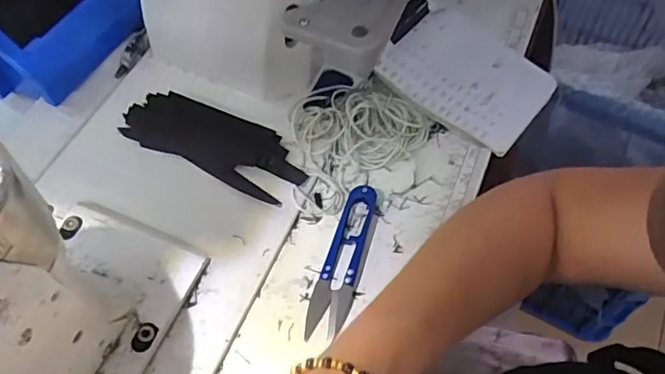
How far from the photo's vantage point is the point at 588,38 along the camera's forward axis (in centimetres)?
97.6

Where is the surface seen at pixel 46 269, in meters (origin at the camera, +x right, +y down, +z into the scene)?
(-0.124, 0.036, 0.239)

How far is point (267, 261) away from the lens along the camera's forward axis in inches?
15.02

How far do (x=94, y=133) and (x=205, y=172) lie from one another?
9.3 centimetres

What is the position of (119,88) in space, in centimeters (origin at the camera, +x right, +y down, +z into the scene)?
(-17.3, -7.9, 45.2)

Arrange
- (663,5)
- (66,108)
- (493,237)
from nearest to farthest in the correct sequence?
(493,237)
(66,108)
(663,5)

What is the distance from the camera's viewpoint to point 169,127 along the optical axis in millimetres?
419

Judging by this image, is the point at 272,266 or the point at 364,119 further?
the point at 364,119

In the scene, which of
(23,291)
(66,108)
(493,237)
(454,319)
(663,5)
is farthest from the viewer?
(663,5)

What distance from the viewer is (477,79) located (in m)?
0.462

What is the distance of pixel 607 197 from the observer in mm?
322

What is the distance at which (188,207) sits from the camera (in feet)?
1.292

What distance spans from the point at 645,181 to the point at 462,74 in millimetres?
186

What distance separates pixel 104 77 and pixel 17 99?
8.6 centimetres

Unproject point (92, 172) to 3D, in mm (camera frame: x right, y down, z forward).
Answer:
(-176, -10, 405)

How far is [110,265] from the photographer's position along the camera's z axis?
36.0 centimetres

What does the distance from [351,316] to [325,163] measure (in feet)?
0.409

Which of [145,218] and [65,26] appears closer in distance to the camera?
[145,218]

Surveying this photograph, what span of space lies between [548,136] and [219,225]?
488 mm

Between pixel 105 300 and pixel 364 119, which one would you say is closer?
pixel 105 300

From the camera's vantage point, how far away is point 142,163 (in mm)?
414

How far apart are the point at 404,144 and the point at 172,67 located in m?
0.204

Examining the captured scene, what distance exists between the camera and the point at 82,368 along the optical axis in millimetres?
305
